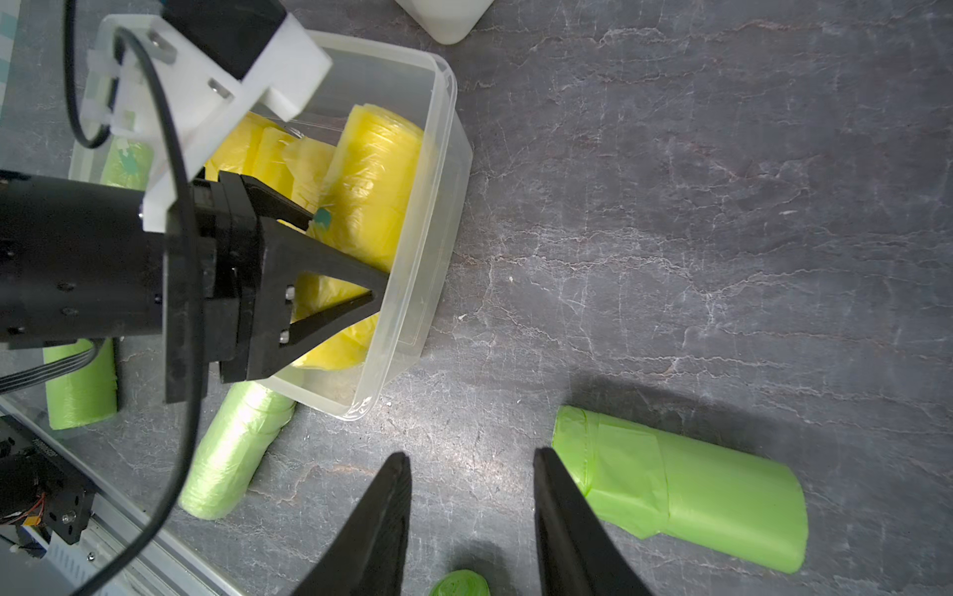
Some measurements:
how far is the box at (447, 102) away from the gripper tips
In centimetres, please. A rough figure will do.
17
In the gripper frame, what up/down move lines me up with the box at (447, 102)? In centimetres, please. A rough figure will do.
up: 9
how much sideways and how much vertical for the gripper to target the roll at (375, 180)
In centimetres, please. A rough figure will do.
left: 6 / up: 5
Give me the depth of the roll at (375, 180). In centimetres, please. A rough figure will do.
19
